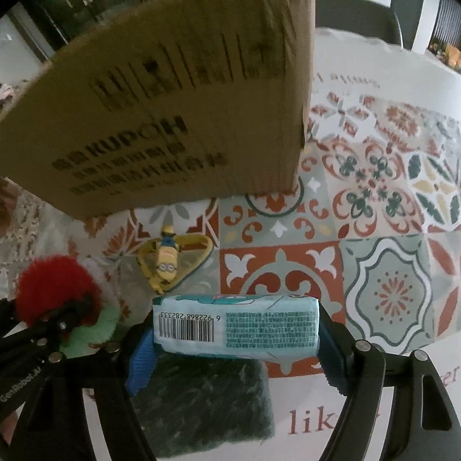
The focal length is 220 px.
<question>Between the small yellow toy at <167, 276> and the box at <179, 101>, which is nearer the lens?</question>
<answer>the box</answer>
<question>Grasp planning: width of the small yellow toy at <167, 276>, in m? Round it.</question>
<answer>about 0.04 m</answer>
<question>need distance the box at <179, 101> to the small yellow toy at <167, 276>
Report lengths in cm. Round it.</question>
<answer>about 11 cm</answer>
